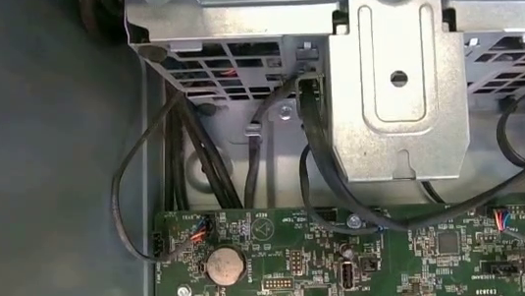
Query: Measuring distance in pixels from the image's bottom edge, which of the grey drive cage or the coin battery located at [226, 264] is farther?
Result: the grey drive cage
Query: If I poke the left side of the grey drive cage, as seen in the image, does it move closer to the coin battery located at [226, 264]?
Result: no
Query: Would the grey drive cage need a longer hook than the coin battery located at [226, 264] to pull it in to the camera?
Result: no
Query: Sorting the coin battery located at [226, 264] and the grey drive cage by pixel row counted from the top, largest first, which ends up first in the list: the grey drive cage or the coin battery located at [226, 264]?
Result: the coin battery
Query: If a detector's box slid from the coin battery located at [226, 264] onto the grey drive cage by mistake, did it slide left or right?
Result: right
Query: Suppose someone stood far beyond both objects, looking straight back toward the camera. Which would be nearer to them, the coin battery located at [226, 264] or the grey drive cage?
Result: the coin battery
